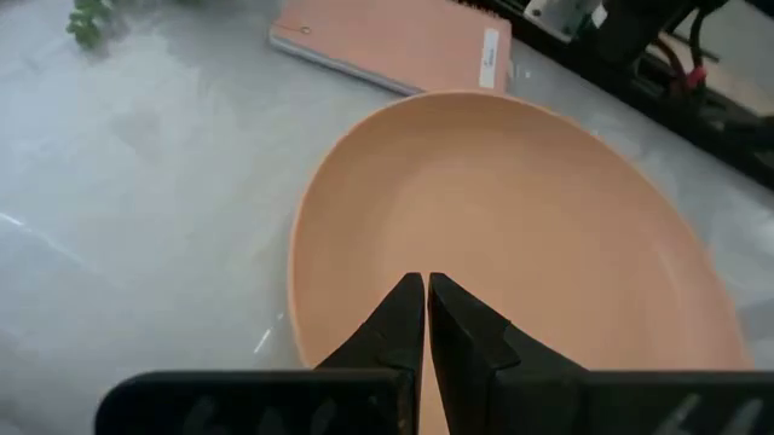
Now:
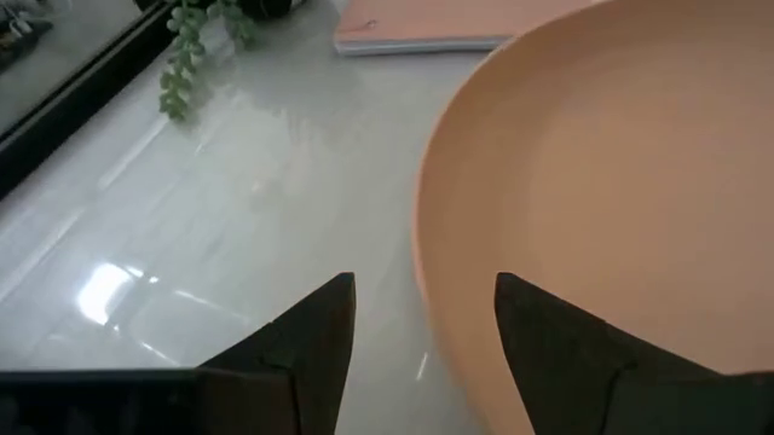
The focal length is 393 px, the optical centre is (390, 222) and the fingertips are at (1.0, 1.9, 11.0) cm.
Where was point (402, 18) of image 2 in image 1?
[334, 36]
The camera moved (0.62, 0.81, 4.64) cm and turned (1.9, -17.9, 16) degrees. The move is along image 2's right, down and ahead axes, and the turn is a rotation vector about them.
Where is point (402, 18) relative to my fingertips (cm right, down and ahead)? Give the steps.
In image 1: (334, 36)
Lens distortion: small
Corrected for the turn = (334, 36) rotated by (-1.9, 17.9, -16) degrees = (410, 59)
Disparity in y = 59 - 18 = 41 px
Pixels from centre = 59 - 222 = -163 px
Depth = (focal length * move down - pixels from centre * move ahead) / disparity = (393 * 0.81 - (-163) * 4.64) / 41 = (318.33 - (-756.32)) / 41 = 1074.65 / 41 = 26.2 cm
Right of the camera = (x - centre x) * depth / focal length = (402 - 390) * 26.2 / 393 = 0.8 cm
Down from the camera = (y - centre y) * depth / focal length = (18 - 222) * 26.2 / 393 = -13.6 cm
From the fingertips = (right, down, depth) - fingertips = (0.8, -13.6, 26.2) - (1.0, 1.9, 11.0) = (-0.2, -15.5, 15.2) cm
Is that point where the fingertips would close? no
